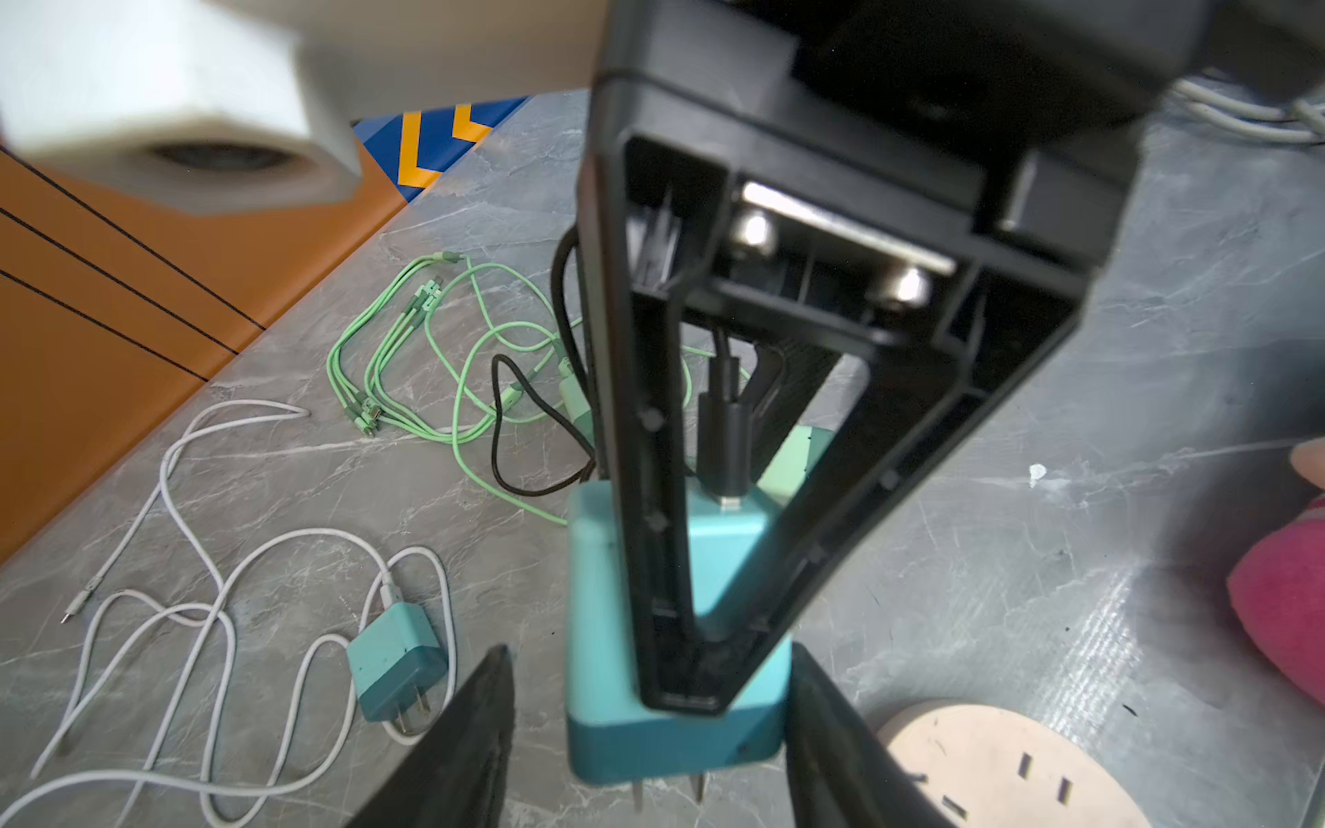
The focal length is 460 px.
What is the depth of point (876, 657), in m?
0.23
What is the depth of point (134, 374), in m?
0.44
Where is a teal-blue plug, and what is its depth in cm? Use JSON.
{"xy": [397, 657], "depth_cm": 26.0}
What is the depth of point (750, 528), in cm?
7.5
